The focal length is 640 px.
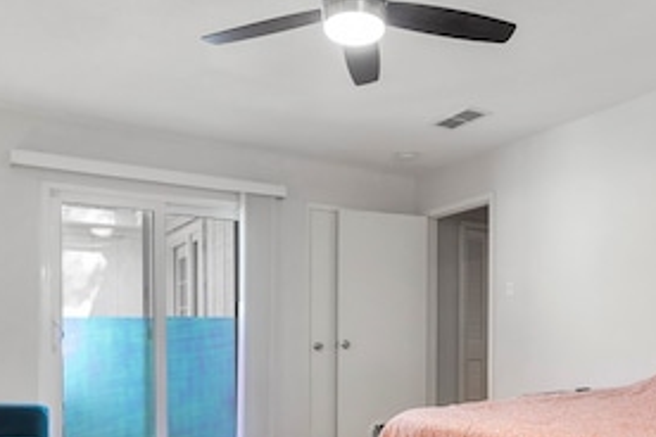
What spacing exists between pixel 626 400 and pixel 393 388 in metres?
3.19

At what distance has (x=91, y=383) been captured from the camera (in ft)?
16.1

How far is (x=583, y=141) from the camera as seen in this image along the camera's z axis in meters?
4.32

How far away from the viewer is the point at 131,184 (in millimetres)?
5165

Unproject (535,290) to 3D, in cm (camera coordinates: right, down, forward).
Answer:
(154, 53, 455)

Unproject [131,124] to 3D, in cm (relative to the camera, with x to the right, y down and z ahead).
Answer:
(-130, -60, 509)

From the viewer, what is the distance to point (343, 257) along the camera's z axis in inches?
226

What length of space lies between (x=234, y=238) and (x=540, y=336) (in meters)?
2.61

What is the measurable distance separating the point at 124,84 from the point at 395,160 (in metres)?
2.28

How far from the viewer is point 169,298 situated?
5.17 meters

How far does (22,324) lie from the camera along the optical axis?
4702 millimetres

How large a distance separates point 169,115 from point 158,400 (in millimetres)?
2036

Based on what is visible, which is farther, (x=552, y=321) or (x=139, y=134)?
(x=139, y=134)

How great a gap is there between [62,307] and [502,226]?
3.22 m

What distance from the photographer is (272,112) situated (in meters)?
4.67

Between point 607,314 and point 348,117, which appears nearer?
point 607,314

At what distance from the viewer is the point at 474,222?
648 centimetres

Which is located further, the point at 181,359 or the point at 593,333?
the point at 181,359

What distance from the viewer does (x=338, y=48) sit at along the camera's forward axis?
11.8ft

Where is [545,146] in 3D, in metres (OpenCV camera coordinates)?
(1.61, -0.53, 4.68)

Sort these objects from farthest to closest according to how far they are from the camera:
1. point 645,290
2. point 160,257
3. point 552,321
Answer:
point 160,257, point 552,321, point 645,290

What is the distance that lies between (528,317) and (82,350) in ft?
10.6

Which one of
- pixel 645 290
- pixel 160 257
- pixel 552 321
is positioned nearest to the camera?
pixel 645 290
